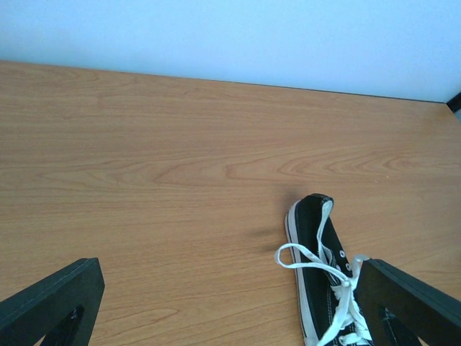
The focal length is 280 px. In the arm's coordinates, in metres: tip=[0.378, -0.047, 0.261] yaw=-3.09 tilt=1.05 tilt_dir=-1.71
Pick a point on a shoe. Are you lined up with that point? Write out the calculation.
Shoe: pixel (330, 313)
Spot straight below the gripper: (157, 332)
Gap right in the image ≈ 0.196 m
Gap up in the image ≈ 0.022 m
Image right, in the arm's axes = (cos(yaw), sin(yaw)) = (cos(-3.09), sin(-3.09)) = (-0.999, -0.052)
Image up, in the arm's axes = (-sin(yaw), cos(yaw)) = (0.052, -0.999)
Move = gap right × image right + gap up × image up = 0.196 × (-0.999, -0.052) + 0.022 × (0.052, -0.999) = (-0.195, -0.032) m
New position = tip + move = (0.378, -0.047) + (-0.195, -0.032) = (0.183, -0.079) m
Length of the move = √((-0.195)² + (-0.032)²) = 0.198 m
Lined up (within 0.02 m)? 0.198 ≥ 0.02, so no
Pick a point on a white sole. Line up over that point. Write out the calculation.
White sole: pixel (292, 231)
Spot straight below the gripper: (157, 332)
Gap right in the image ≈ 0.163 m
Gap up in the image ≈ 0.125 m
Image right, in the arm's axes = (cos(yaw), sin(yaw)) = (cos(-3.09), sin(-3.09)) = (-0.999, -0.052)
Image up, in the arm's axes = (-sin(yaw), cos(yaw)) = (0.052, -0.999)
Move = gap right × image right + gap up × image up = 0.163 × (-0.999, -0.052) + 0.125 × (0.052, -0.999) = (-0.156, -0.133) m
New position = tip + move = (0.378, -0.047) + (-0.156, -0.133) = (0.222, -0.180) m
Length of the move = √((-0.156)² + (-0.133)²) = 0.205 m
Lined up before the move (within 0.02 m)? 0.205 ≥ 0.02, so no
